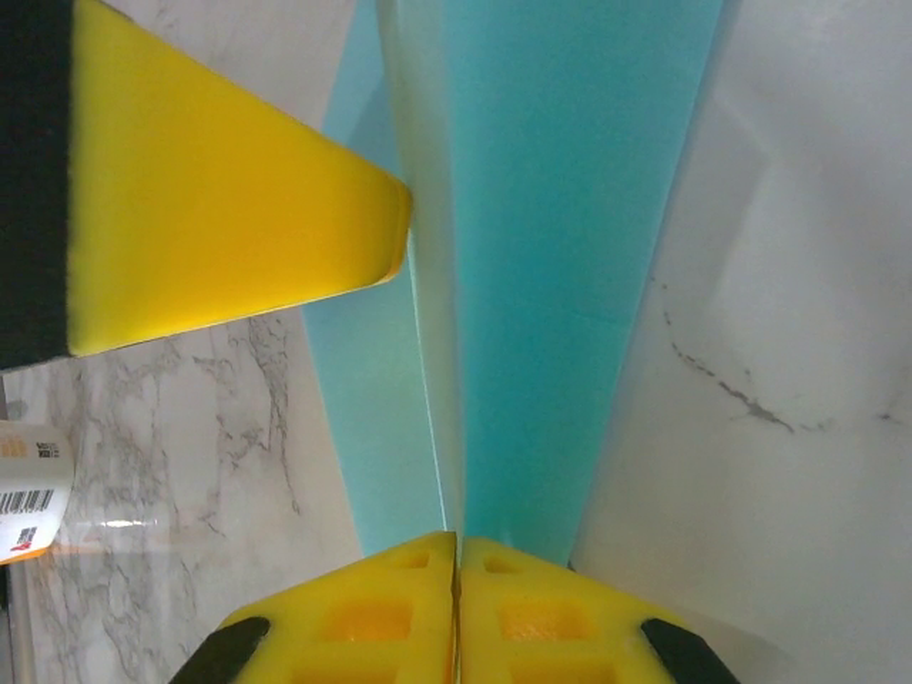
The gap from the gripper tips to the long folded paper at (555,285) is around five centimetres.
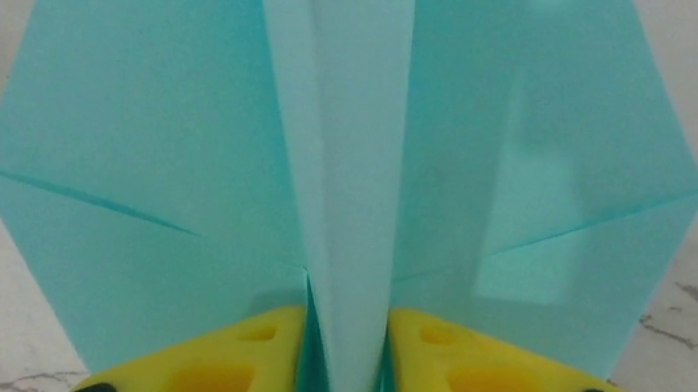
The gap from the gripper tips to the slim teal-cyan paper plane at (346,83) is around five centimetres.
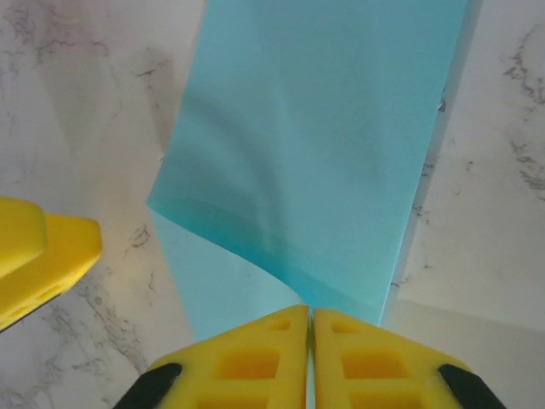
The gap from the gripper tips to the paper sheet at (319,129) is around six centimetres.
